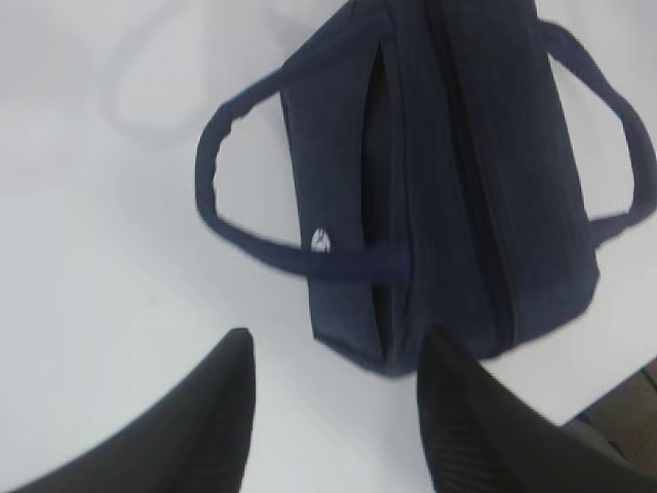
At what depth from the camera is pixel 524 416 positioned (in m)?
0.082

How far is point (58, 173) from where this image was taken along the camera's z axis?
0.434 meters

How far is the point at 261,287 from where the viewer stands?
432mm

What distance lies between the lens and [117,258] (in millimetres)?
430

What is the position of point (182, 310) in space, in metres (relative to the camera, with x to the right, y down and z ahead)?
(-0.123, 0.068, 0.427)

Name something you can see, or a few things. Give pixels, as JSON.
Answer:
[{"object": "lunch bag", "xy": [462, 175]}]

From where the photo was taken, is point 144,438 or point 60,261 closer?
point 144,438

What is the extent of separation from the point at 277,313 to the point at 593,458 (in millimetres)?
371

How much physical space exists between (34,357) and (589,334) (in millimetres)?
467

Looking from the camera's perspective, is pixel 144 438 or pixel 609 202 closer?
pixel 144 438

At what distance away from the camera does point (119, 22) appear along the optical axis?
1.471ft

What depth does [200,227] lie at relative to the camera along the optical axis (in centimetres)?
43.5

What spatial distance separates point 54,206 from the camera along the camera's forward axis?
43.2cm

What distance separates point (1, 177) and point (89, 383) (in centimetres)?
19.0

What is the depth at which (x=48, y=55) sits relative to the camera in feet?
1.455

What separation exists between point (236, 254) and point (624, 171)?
1.152ft

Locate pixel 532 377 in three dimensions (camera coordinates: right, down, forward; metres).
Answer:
(0.174, 0.126, 0.434)

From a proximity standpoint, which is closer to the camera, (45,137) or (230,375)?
(230,375)
